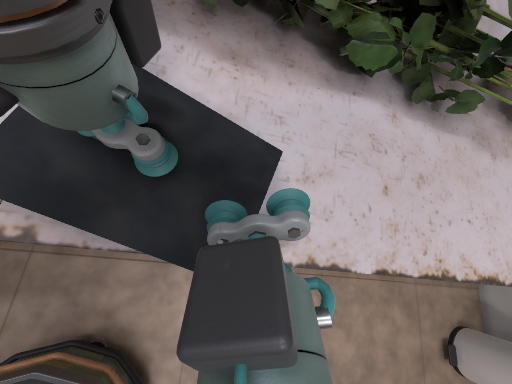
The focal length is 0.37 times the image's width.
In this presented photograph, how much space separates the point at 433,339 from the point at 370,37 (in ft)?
5.126

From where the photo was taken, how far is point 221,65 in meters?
0.214

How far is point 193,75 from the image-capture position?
0.203 metres

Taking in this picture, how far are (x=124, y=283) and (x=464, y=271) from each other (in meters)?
0.980

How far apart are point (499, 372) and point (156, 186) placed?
1619 millimetres

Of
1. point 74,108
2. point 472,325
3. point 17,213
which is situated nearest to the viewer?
point 74,108

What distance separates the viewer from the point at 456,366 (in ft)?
3.497

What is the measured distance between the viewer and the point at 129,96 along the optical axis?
97 mm

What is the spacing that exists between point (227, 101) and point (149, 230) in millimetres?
142

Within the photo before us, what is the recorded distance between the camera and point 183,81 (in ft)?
0.652

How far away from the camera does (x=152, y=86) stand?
17.4cm

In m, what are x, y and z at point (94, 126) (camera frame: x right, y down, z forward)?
(-0.078, -0.032, 0.097)

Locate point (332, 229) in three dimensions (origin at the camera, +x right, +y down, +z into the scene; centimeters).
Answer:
(7.7, 3.8, 20.4)

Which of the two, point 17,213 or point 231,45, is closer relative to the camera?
point 17,213

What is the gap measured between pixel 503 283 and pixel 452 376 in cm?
140.7

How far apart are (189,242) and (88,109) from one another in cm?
10.8

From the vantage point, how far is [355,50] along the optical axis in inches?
7.94

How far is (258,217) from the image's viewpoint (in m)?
0.131

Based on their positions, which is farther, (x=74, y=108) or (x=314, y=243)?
(x=314, y=243)

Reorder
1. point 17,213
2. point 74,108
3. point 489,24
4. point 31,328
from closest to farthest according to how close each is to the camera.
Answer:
point 74,108 → point 17,213 → point 489,24 → point 31,328

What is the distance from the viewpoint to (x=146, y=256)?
835mm

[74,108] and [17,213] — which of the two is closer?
[74,108]

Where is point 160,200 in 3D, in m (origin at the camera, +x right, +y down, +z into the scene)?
(-0.075, 0.007, 0.160)
